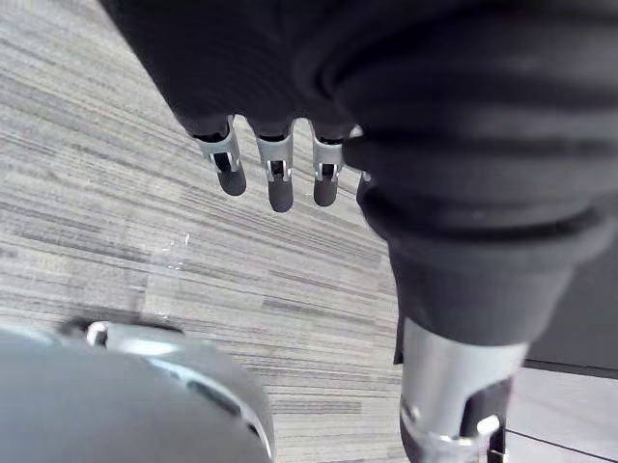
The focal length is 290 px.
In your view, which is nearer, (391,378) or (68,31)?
(68,31)

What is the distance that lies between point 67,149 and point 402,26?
63.0 centimetres

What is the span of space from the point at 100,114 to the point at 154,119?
85 millimetres

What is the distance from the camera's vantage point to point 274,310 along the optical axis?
65.6cm

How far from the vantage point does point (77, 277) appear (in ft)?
1.558

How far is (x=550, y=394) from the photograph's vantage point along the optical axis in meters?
0.844

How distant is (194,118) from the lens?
3.47 inches

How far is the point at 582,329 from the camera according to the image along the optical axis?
51.5 centimetres

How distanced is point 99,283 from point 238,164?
1.549 ft

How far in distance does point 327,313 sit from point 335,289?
63 millimetres

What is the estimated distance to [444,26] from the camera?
0.036 meters

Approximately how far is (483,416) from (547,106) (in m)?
0.069

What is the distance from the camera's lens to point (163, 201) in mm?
556

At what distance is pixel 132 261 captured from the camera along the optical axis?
0.519 m

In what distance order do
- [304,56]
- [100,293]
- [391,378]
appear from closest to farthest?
[304,56], [100,293], [391,378]

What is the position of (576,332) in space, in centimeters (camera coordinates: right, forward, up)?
(46.5, 52.1, -16.4)

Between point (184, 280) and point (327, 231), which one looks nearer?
point (184, 280)

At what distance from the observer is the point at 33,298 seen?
0.443 metres

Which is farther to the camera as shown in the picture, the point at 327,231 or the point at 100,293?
the point at 327,231

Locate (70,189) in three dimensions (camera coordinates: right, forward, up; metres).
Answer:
(-0.406, 0.482, 0.084)

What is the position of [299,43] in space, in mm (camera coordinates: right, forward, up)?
(-3, 47, 32)

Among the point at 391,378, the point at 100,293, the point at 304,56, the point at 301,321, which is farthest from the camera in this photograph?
the point at 391,378

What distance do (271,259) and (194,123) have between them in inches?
22.94
